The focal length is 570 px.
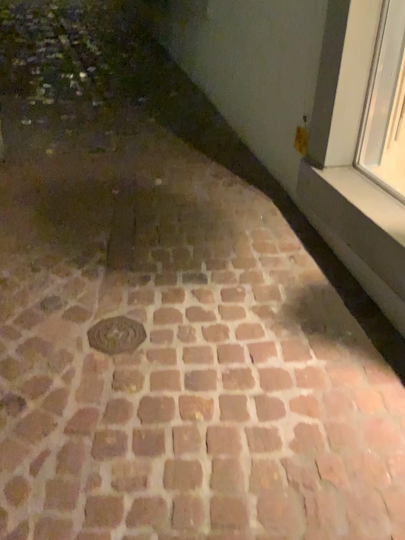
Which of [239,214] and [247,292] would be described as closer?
[247,292]

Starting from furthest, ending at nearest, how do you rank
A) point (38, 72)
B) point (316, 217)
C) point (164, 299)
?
point (38, 72), point (316, 217), point (164, 299)

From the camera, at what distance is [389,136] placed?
8.25 feet

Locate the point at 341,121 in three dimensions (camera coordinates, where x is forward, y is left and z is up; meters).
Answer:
(2.36, -0.58, 0.63)

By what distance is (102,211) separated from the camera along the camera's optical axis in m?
2.61

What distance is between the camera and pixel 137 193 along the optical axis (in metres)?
2.80

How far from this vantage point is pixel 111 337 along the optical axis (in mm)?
1915

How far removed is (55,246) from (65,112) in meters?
1.67

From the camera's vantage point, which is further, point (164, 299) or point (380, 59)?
point (380, 59)

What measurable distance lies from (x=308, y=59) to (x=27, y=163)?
59.0 inches

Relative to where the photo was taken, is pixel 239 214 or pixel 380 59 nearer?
pixel 380 59

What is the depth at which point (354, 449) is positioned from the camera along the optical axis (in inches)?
61.8

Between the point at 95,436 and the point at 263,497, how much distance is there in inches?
19.0

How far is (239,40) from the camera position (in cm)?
333

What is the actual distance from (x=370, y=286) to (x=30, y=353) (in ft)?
4.10

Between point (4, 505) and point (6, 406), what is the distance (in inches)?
12.0

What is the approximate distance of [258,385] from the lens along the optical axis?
1755 mm

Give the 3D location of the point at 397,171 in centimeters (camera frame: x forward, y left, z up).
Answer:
(261, -91, 46)

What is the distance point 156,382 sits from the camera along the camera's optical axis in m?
1.75

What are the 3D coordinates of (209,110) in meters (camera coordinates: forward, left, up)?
(3.88, -0.05, 1.10)

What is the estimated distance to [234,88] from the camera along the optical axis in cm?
350

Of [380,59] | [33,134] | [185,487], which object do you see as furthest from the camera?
[33,134]

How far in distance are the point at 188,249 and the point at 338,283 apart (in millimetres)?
630
